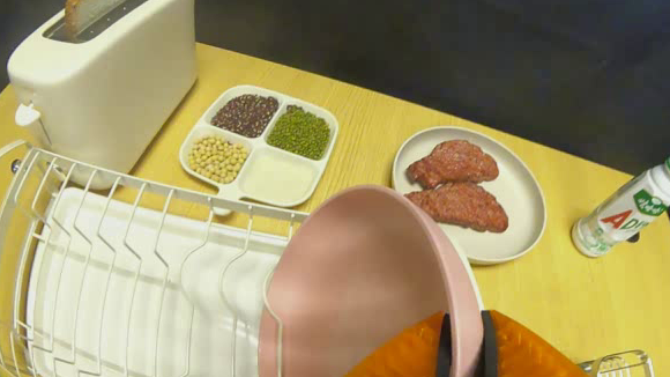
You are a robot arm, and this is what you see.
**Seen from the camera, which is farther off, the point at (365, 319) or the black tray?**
Not in this picture.

**What is the depth value of the pink plate seen at (355, 292)?**
About 22.4 centimetres.

**Give a pixel on the wooden table, and its distance along the optical axis in centimeters.**
(609, 292), 37.8 centimetres

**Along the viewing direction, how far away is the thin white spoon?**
No thin white spoon visible.

**What is the distance between the camera and the point at (166, 82)?**
About 40.1 centimetres.

**For this image, determine the depth of the divided tray.**
About 42.3 centimetres.

**Check which of the point at (332, 125) and the small bottle is farther from the camera.**
The point at (332, 125).

**Compute the depth of the point at (446, 30) in camera coordinates.**
About 46.0 centimetres.

